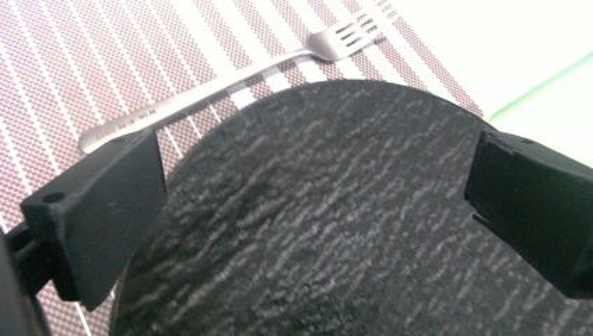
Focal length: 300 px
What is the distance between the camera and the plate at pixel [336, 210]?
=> Looks like 13.9 centimetres.
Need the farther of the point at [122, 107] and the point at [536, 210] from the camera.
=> The point at [122, 107] is further away.
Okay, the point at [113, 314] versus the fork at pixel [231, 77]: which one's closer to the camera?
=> The point at [113, 314] is closer to the camera.
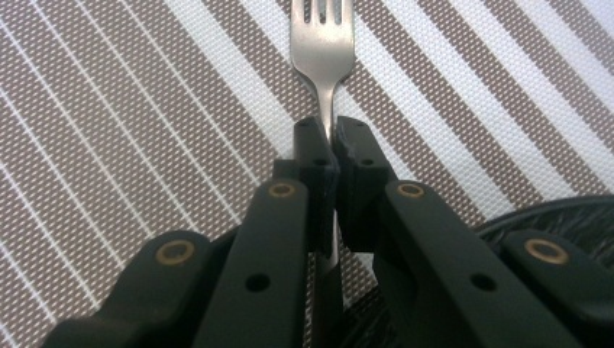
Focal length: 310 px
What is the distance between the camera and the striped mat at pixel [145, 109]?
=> Looks like 10.9 centimetres.
